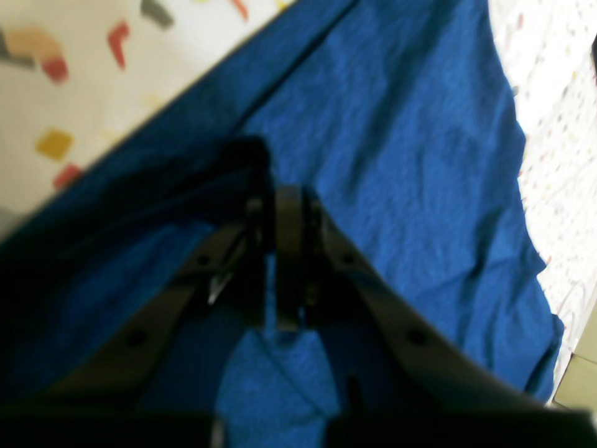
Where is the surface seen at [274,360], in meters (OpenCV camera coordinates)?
(-0.011, 0.064, 0.156)

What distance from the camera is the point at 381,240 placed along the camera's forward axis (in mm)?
191

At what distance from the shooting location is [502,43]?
235 mm

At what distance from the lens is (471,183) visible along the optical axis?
0.788ft

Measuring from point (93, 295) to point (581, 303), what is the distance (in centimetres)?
70.6

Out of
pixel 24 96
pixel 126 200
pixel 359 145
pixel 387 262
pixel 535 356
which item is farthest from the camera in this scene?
pixel 535 356

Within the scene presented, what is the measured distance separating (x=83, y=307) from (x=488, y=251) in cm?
28.0

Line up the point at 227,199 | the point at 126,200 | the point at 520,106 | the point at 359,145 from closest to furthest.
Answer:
1. the point at 126,200
2. the point at 227,199
3. the point at 359,145
4. the point at 520,106

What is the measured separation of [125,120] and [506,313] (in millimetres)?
361

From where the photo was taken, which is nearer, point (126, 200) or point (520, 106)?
point (126, 200)

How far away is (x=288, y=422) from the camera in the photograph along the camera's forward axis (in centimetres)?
17.0

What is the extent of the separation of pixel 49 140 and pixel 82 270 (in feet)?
0.126

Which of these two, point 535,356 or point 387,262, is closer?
point 387,262

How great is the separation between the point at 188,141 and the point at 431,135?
14.5 cm

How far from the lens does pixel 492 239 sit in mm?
277

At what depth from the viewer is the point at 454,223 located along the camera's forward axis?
23.7 centimetres

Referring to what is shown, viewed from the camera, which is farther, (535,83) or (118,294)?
(535,83)

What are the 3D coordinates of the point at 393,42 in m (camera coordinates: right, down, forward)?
(0.046, -0.088, 0.167)

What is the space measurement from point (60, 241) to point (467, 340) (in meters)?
0.301

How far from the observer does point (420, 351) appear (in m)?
0.061

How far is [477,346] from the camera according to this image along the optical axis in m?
0.305

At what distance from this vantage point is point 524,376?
395 mm

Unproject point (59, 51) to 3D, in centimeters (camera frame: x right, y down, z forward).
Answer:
(-6.4, -4.6, 8.6)
